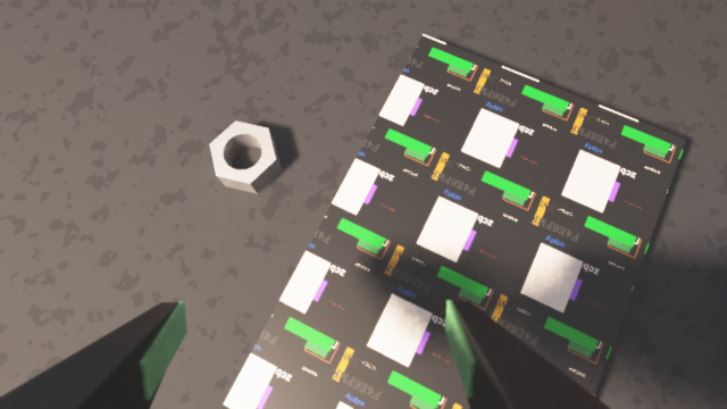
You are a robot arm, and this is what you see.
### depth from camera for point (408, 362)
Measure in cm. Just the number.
24.7

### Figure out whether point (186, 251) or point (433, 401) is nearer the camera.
point (433, 401)

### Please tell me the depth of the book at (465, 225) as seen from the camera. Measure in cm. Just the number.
26.5

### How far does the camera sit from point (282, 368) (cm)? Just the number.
24.8

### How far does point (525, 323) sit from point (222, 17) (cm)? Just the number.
24.6

